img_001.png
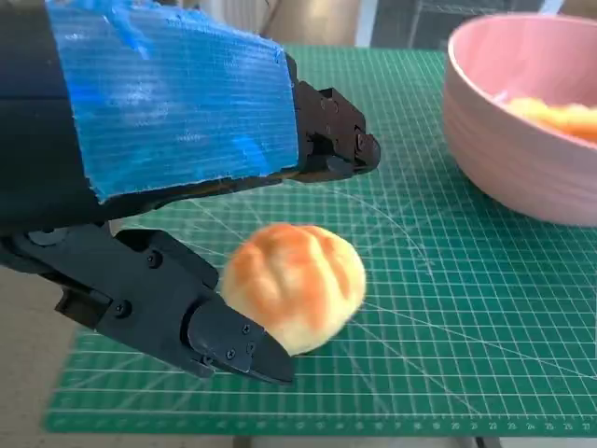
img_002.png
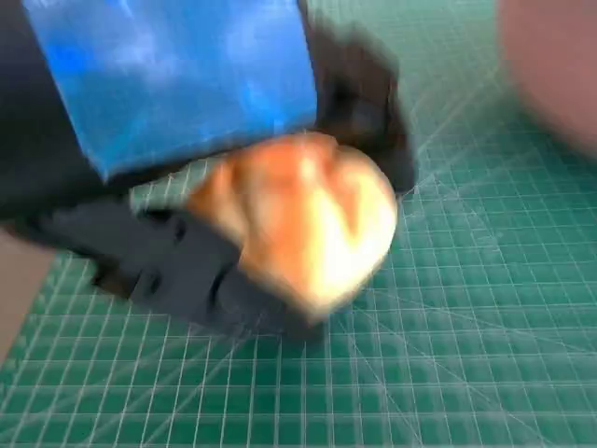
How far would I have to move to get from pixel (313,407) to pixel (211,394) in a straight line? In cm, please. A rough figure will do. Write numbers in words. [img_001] Five centimetres.
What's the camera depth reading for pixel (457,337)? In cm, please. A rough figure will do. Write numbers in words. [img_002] Fourteen centimetres.
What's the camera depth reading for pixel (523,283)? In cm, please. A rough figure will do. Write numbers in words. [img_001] Twenty-three centimetres.
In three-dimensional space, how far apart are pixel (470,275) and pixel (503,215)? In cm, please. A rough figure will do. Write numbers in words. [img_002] Four centimetres.
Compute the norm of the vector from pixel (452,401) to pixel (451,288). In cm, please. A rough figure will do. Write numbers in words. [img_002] Four centimetres.
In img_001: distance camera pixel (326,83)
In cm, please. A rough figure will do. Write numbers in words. Thirty-nine centimetres.
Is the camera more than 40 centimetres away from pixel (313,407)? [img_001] No.
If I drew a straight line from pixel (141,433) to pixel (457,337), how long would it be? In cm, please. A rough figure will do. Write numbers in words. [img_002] Twelve centimetres.
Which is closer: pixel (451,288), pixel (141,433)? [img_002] Pixel (141,433).
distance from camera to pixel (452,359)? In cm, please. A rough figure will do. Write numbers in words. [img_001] Twenty centimetres.
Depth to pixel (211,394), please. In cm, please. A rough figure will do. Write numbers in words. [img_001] Eighteen centimetres.
